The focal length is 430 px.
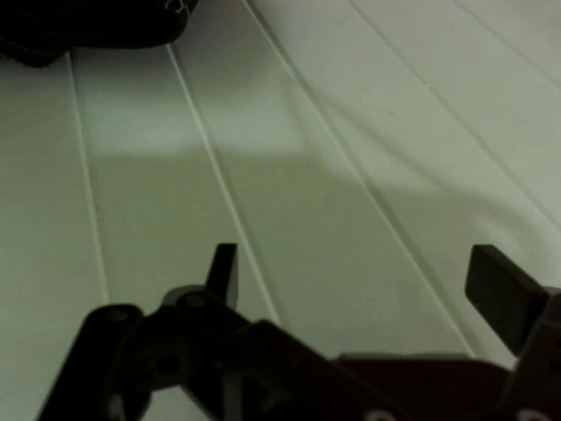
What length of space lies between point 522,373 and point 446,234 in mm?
167

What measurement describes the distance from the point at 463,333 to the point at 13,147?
0.971 ft

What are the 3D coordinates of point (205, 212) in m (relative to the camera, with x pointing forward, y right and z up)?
(0.252, -0.044, -0.001)

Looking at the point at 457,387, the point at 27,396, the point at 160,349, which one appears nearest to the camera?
the point at 457,387

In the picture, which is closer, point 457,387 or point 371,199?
point 457,387

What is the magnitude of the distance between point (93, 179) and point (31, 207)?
3.9 centimetres

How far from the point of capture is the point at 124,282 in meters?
0.23

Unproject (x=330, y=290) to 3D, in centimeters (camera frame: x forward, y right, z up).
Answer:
(22.3, 2.6, -4.2)

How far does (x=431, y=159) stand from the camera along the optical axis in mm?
272

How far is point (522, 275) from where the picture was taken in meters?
0.13

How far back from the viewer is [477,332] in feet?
0.68

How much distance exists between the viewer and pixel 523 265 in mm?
229

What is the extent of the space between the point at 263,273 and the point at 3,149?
0.654 ft

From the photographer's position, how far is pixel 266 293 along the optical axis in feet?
0.73

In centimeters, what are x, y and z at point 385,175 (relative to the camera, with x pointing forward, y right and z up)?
(26.4, 6.4, 2.2)

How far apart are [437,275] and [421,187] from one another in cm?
5.8

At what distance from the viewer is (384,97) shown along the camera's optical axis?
0.997ft

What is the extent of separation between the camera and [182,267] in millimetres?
232

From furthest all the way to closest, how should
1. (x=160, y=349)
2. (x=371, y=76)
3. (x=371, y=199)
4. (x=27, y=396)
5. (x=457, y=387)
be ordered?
(x=371, y=76), (x=371, y=199), (x=27, y=396), (x=160, y=349), (x=457, y=387)

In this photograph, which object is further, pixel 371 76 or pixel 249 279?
pixel 371 76

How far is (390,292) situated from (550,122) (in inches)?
6.72

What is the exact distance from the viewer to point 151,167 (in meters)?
0.27

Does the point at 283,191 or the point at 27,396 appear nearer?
the point at 27,396
